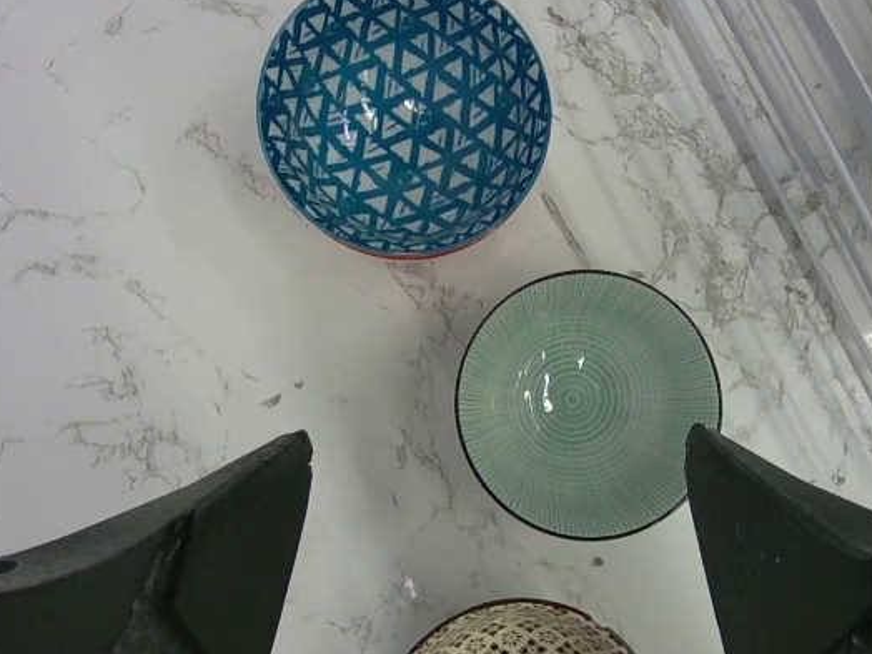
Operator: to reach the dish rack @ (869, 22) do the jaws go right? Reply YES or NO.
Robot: YES
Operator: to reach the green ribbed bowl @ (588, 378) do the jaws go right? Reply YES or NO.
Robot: YES
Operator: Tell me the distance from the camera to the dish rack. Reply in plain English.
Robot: Depth: 37.1 cm.
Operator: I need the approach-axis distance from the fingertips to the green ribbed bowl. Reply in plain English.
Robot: 11.6 cm from the fingertips.
